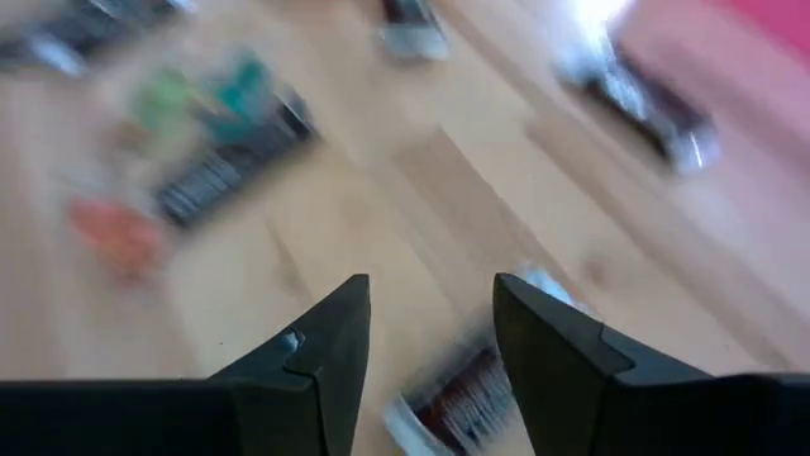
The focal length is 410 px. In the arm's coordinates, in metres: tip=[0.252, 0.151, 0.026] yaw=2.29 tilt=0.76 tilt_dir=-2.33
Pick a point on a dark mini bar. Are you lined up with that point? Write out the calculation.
Dark mini bar: at (458, 389)
Spot straight below the gripper: (441, 323)
Error right in the picture ~ 0.005 m
Error up in the picture ~ -0.023 m
Picture right, in the arm's axes = (cos(yaw), sin(yaw)) = (cos(2.29), sin(2.29)) = (-0.659, 0.752)
Picture up, in the arm's axes = (-sin(yaw), cos(yaw)) = (-0.752, -0.659)
Move = error right * picture right + error up * picture up = 0.005 * (-0.659, 0.752) + (-0.023) * (-0.752, -0.659) = (0.014, 0.019) m
Target = tip + move = (0.252, 0.151) + (0.014, 0.019) = (0.266, 0.170) m
Distance to move = sqrt(0.014**2 + 0.019**2) = 0.024 m
Lined up (within 0.02 m)? 0.024 >= 0.02, so no
